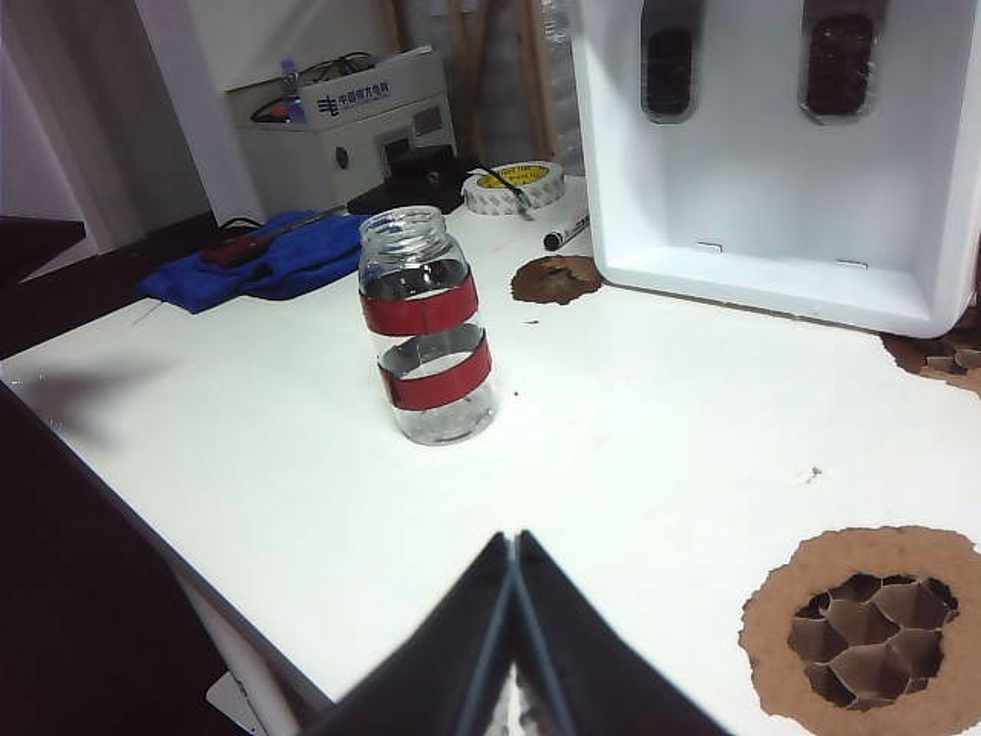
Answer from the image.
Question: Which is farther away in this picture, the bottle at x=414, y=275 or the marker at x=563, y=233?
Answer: The marker

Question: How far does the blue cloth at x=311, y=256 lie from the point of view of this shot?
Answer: ~26.1 inches

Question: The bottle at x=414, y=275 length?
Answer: ~5.3 inches

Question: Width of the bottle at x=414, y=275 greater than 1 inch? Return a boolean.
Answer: True

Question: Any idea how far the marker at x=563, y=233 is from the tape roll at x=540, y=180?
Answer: ~5.6 inches

